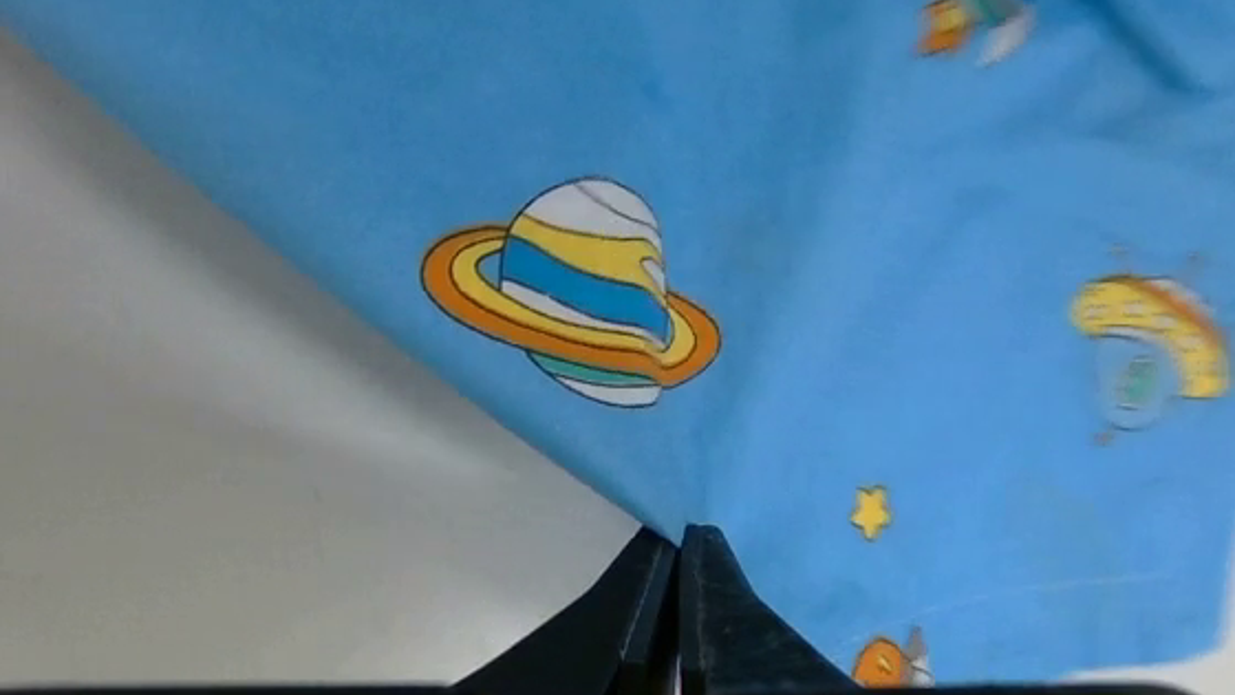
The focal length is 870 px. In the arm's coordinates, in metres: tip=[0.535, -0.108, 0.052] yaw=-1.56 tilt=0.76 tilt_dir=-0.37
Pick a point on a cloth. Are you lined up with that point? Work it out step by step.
Cloth: pixel (865, 232)
Going straight down, the gripper lands at: (653, 515)
Gap right in the image ≈ 0.045 m
Gap up in the image ≈ 0.053 m
Image right, in the arm's axes = (cos(yaw), sin(yaw)) = (cos(-1.56), sin(-1.56)) = (0.011, -1.000)
Image up, in the arm's axes = (-sin(yaw), cos(yaw)) = (1.000, 0.011)
Move = gap right × image right + gap up × image up = 0.045 × (0.011, -1.000) + 0.053 × (1.000, 0.011) = (0.053, -0.044) m
Goal = tip + move = (0.535, -0.108) + (0.053, -0.044) = (0.588, -0.152) m
Length of the move = √(0.053² + (-0.044)²) = 0.069 m
Lined up (within 0.02 m)? 0.069 ≥ 0.02, so no
